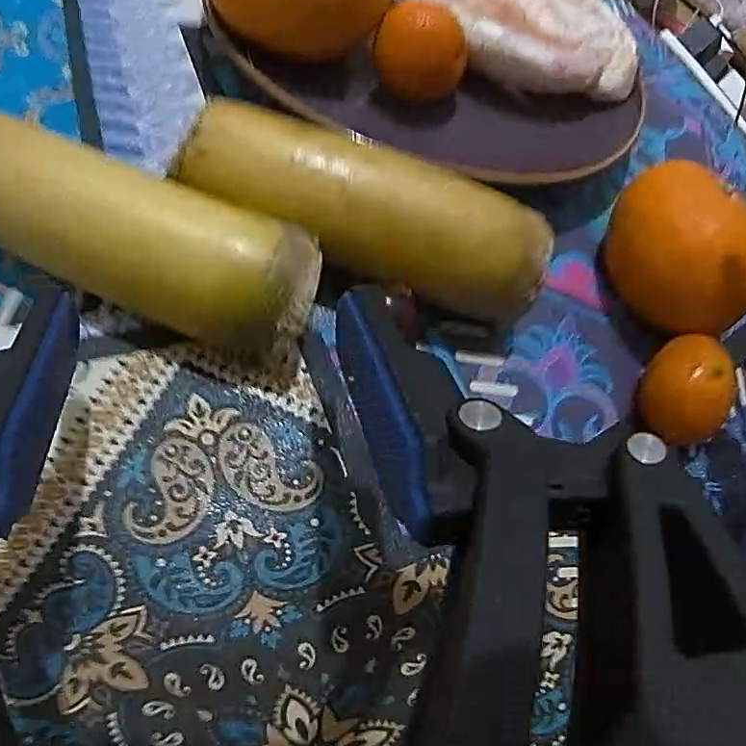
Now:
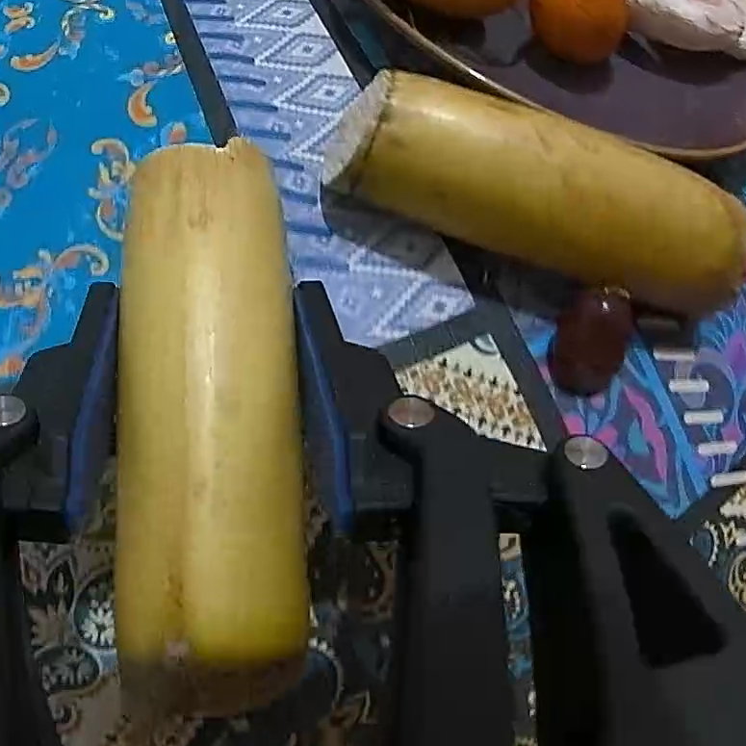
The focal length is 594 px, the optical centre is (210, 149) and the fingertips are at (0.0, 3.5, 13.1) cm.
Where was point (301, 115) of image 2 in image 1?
[157, 136]
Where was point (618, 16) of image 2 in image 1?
[454, 60]
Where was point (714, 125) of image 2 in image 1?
[548, 156]
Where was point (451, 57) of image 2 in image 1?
[279, 89]
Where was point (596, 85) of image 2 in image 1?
[435, 119]
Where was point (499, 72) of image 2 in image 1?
[330, 104]
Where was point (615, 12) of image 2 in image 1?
[449, 56]
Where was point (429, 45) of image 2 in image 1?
[261, 79]
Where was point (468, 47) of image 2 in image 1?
[316, 85]
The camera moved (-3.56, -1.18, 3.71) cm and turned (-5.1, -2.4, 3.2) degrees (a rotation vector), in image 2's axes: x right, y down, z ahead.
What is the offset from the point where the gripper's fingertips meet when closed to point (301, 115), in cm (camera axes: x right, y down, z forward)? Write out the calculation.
Match in image 1: (157, 136)
Lens distortion: small
Without the rotation = (157, 136) rotated by (5.1, 2.4, -3.2) degrees = (180, 85)
Parallax in x = 180 - 301 = -121 px
Pixels from centre = 180 - 210 = -30 px
Depth = (focal length · move right - pixels from centre · move ahead) / parallax = (594 · (-3.56) - (-30) · 3.71) / (-121) = (-2114.64 - (-111.3)) / (-121) = -2003.34 / (-121) = 16.6 cm
Right of the camera = (x - centre x) · depth / focal length = (301 - 210) · 16.6 / 594 = 2.5 cm
Down from the camera = (y - centre y) · depth / focal length = (115 - 149) · 16.6 / 594 = -1.0 cm
Offset = (right, down, depth) - fingertips = (2.5, -1.0, 16.6) - (0.0, 3.5, 13.1) = (2.5, -4.5, 3.5) cm
Would closing now pinch that exact spot? no
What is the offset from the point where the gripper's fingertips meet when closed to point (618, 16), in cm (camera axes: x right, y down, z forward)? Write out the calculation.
Match in image 1: (454, 60)
Lens distortion: too large to triangulate
Depth ≈ 14.6 cm
Right of the camera ≈ 12.4 cm
Down from the camera ≈ -4.0 cm
Offset = (right, down, depth) - fingertips = (12.4, -4.0, 14.6) - (0.0, 3.5, 13.1) = (12.4, -7.5, 1.5) cm
Would closing now pinch that exact spot? no
